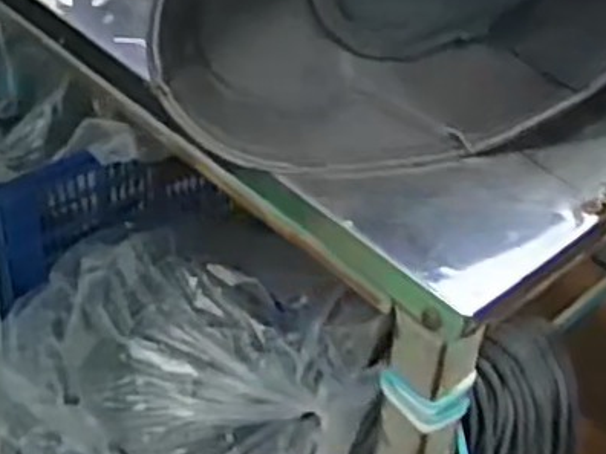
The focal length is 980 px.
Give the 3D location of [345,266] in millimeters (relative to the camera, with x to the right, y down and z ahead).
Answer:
(20, 18, 462)

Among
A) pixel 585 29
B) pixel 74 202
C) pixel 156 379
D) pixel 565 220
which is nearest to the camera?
pixel 565 220

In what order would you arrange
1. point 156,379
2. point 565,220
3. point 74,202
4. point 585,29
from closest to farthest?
point 565,220
point 585,29
point 156,379
point 74,202

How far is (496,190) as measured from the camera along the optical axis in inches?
18.60

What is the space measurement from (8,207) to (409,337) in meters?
0.977

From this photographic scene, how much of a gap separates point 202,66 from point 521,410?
0.250m

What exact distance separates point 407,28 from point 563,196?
0.123m

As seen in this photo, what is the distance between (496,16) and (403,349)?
195 millimetres

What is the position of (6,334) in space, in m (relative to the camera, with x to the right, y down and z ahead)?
(-0.383, 0.137, 1.305)

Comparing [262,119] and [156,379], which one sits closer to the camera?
[262,119]

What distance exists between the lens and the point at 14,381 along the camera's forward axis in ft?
4.089

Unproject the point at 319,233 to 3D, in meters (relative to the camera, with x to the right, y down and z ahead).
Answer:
(0.008, 0.003, 0.466)

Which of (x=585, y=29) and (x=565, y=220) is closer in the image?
(x=565, y=220)

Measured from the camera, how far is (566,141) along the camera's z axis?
506mm

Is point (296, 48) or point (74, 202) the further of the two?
point (74, 202)

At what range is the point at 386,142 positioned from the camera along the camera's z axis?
47.6 centimetres

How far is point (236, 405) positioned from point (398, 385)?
0.677 metres

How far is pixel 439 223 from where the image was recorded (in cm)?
45.1

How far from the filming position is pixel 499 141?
0.490m

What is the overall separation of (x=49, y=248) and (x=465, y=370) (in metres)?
1.016

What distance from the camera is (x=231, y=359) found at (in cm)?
113.4

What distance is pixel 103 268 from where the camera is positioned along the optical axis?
4.142 ft

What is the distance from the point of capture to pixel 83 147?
1.331 m
